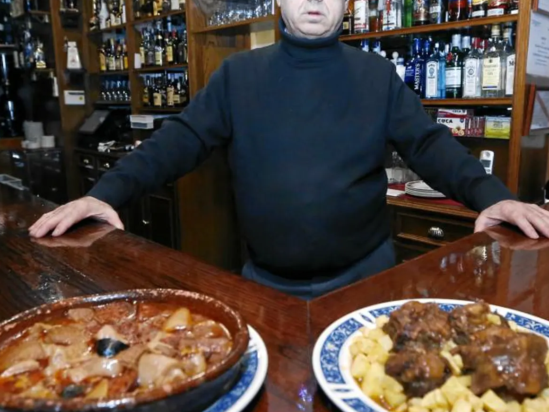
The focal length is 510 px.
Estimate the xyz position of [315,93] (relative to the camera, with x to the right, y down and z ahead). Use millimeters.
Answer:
(131, -355, 1609)

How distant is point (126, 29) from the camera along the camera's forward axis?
14.0 ft

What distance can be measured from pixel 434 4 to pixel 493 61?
16.4 inches

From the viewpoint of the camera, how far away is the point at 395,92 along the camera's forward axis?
1653mm

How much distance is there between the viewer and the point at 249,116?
5.33 feet

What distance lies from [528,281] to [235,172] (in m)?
1.01

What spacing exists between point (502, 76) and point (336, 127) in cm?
111

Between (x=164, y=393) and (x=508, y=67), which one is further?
(x=508, y=67)

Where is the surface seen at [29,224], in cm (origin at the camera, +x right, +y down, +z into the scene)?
(-68, 5, 146)

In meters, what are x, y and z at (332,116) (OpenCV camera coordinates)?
(0.18, -0.28, 1.59)

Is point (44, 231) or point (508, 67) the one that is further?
point (508, 67)

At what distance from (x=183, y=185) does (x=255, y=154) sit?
221 cm

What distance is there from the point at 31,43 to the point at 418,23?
14.0ft

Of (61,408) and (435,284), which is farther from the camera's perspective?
(435,284)

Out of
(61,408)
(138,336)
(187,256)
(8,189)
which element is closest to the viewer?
(61,408)

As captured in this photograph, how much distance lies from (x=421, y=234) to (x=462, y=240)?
1.35 meters

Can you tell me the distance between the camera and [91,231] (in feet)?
4.35

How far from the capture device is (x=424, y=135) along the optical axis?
157 cm

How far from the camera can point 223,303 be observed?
608 millimetres

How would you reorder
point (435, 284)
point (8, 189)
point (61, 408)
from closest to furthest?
point (61, 408)
point (435, 284)
point (8, 189)

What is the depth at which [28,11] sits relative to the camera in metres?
4.90

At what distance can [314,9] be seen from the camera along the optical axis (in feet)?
5.12

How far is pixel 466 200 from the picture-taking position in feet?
4.60
